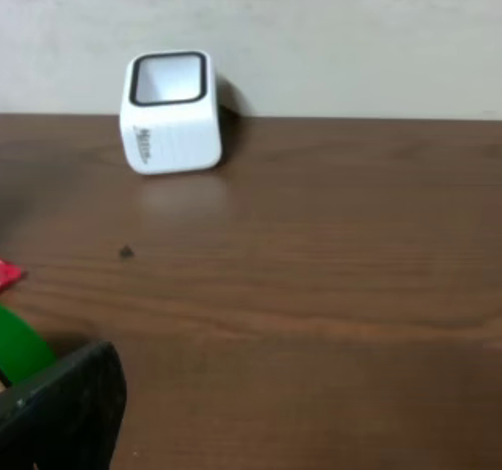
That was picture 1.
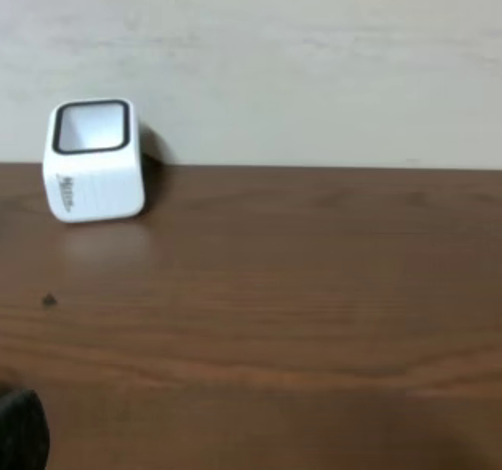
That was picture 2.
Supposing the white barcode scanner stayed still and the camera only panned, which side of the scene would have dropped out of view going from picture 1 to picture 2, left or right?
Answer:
left
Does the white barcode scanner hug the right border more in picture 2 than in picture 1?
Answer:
no
